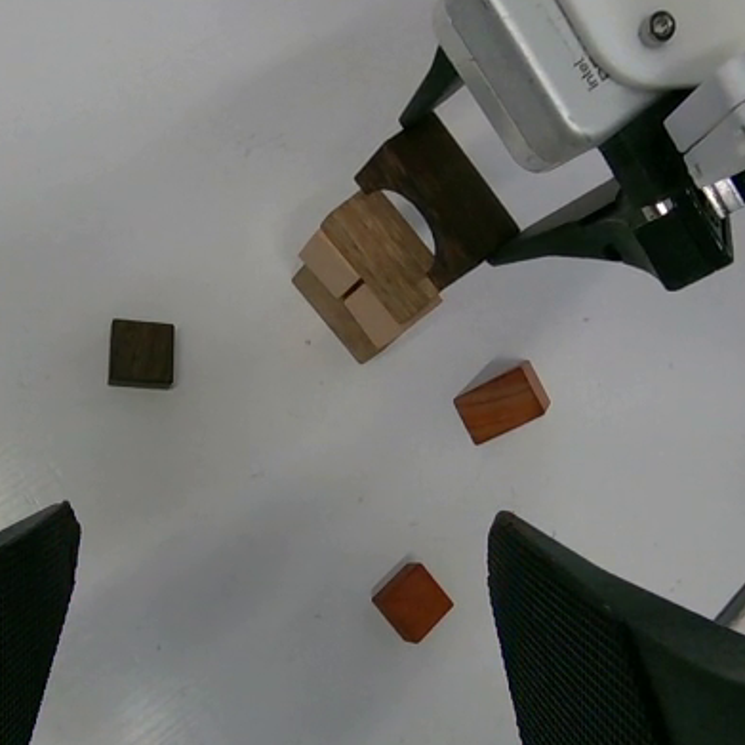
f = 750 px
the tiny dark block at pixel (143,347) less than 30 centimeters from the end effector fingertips yep
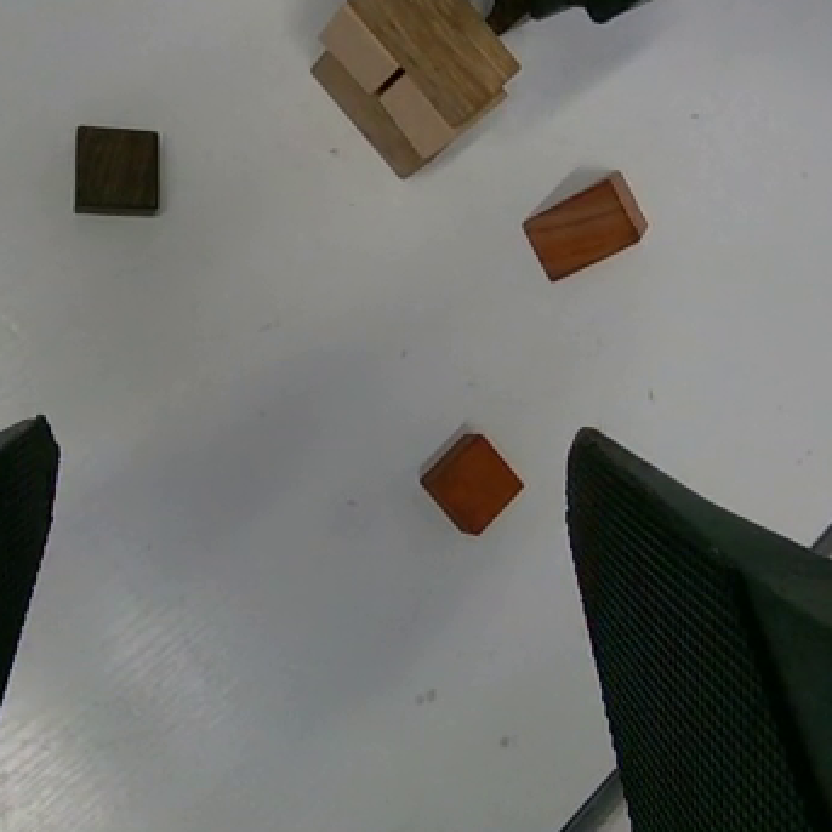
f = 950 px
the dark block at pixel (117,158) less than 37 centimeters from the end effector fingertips yep
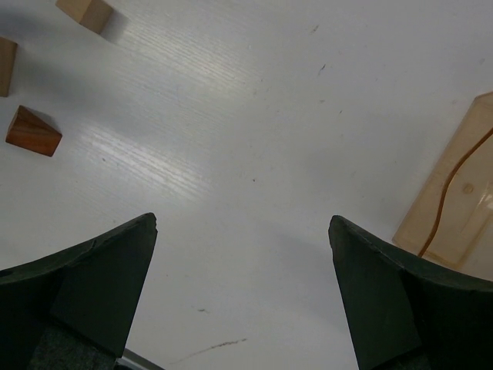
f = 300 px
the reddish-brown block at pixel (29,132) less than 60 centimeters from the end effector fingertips yep
